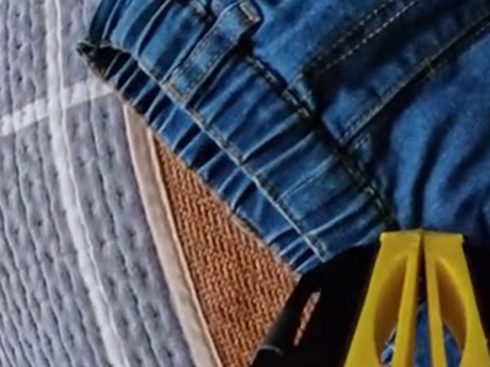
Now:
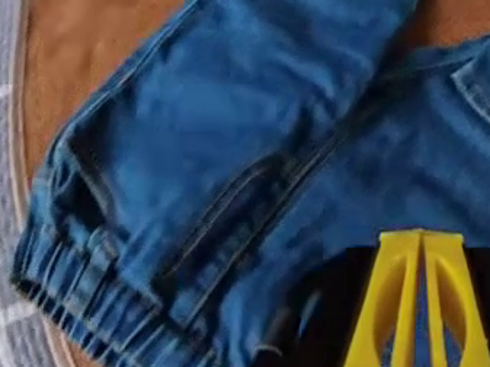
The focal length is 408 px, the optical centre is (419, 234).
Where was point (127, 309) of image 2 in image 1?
[260, 103]
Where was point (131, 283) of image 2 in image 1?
[274, 65]
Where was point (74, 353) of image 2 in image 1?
[164, 154]
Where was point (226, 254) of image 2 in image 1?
[417, 53]
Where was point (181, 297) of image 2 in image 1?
[343, 100]
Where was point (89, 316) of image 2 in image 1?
[198, 106]
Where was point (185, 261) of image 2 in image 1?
[362, 47]
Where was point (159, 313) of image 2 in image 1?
[308, 116]
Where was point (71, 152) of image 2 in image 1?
out of view
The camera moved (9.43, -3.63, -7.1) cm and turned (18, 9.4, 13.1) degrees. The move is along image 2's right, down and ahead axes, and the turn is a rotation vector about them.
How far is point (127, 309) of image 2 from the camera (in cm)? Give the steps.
Match in image 1: (260, 103)
Lens distortion: too large to triangulate
Estimated depth ~ 23.8 cm
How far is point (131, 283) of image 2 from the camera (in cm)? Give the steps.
Match in image 1: (274, 65)
Lens distortion: too large to triangulate
Estimated depth ~ 24.1 cm
